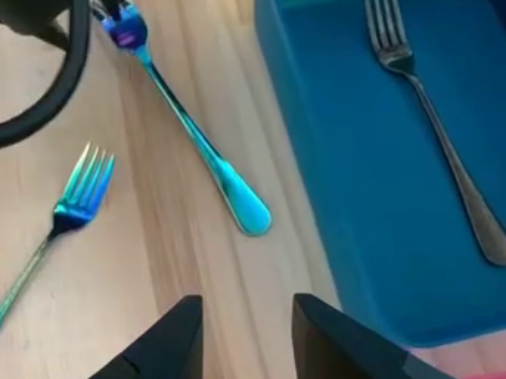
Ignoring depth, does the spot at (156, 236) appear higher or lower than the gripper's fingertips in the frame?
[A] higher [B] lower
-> [A]
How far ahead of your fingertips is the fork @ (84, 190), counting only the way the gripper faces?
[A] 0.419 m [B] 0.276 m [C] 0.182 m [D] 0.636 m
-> [C]
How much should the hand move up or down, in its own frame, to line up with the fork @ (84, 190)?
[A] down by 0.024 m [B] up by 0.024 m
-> [A]
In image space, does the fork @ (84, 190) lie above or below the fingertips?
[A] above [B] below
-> [A]
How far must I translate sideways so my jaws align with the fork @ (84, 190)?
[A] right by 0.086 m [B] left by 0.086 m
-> [B]
